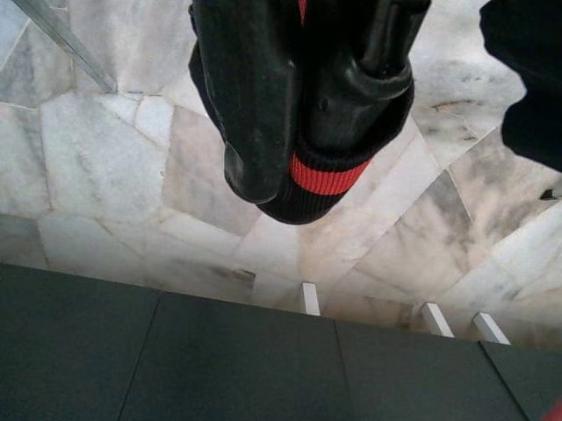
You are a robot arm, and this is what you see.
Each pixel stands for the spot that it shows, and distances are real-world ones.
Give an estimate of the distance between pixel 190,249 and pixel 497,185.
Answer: 77.4 cm
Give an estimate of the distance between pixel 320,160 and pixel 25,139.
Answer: 88.6 cm
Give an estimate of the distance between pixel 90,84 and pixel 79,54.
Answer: 17.1 cm
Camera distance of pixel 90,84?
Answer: 69.3 cm
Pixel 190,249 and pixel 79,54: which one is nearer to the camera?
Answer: pixel 79,54
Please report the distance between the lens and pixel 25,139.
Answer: 74.7 cm
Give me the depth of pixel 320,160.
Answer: 7.0 cm
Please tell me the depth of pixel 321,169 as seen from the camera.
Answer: 7.2 cm
